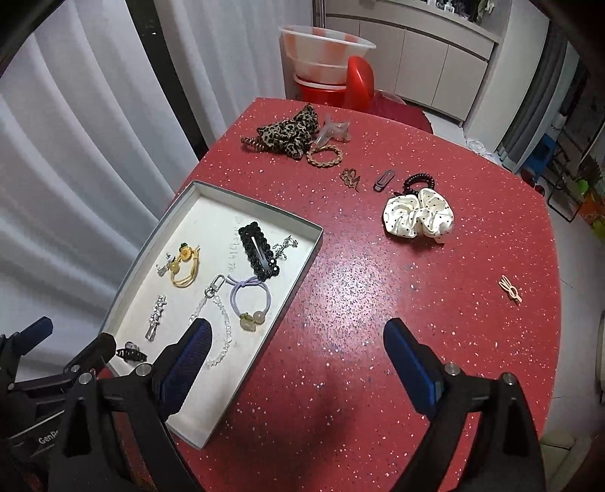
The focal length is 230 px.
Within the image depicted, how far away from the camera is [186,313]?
0.261 metres

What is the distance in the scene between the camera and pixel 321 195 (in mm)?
321

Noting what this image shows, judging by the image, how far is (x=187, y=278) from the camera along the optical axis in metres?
0.274

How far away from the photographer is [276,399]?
22.0cm

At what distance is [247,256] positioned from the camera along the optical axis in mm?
285

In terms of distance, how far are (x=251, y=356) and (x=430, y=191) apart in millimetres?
304

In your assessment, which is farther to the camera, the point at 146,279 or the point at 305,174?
the point at 305,174

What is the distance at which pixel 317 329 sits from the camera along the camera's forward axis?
25.0cm

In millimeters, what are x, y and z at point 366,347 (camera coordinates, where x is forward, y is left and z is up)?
(237, -78, -98)

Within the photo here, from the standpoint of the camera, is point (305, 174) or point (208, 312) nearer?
point (208, 312)

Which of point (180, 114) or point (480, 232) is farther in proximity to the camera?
point (180, 114)

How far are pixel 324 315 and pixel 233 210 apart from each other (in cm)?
19.0

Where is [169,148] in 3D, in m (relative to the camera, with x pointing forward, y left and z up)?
(0.456, 0.306, 0.264)

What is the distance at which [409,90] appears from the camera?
1164 millimetres

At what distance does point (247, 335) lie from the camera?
0.812ft

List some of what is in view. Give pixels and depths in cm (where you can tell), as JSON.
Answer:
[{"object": "red speckled table", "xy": [359, 322], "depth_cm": 24.9}, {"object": "black coil tie", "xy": [417, 179]}, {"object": "plastic basin", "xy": [325, 53]}, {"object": "leopard scrunchie", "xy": [291, 134], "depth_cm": 33.9}, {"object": "silver clip", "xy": [156, 318], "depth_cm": 25.9}, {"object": "pale hairpin", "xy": [511, 290]}]

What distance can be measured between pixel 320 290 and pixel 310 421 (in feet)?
0.497

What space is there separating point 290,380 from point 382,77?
176.5cm
